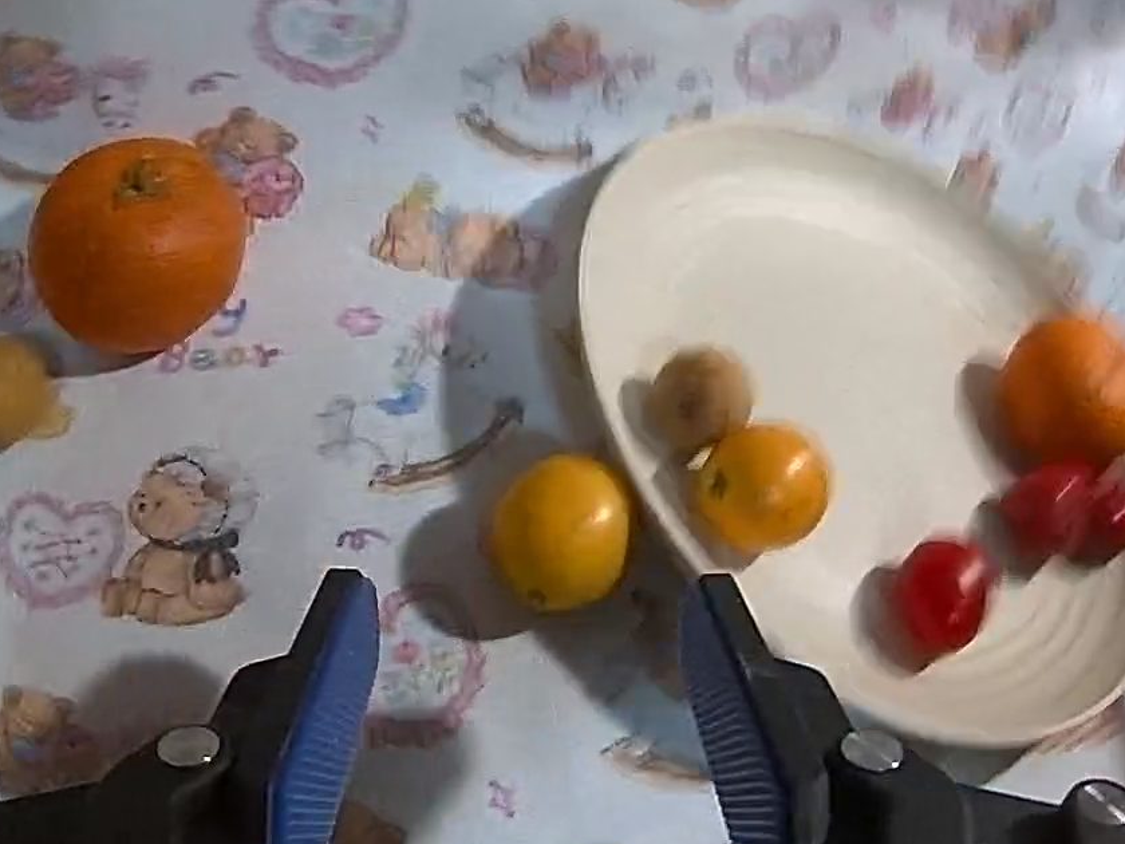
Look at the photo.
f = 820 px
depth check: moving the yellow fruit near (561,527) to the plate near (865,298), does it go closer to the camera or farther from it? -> Farther.
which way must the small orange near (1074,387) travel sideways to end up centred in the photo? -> Left.
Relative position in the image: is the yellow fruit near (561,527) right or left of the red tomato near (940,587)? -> Left.
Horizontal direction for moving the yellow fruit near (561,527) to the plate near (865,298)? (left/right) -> Right.
